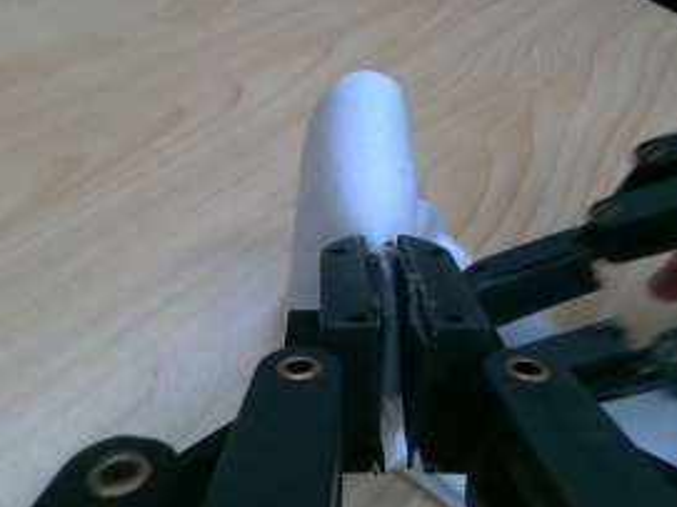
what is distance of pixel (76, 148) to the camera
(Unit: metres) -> Around 0.201 metres.
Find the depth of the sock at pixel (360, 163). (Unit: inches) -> Around 4.1 inches.
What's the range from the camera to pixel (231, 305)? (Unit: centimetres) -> Around 17.3 centimetres.
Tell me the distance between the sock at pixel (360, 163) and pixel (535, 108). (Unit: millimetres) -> Around 214 millimetres.
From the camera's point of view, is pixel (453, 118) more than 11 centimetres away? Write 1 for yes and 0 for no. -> 1
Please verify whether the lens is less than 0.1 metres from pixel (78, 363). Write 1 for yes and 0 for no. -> 0
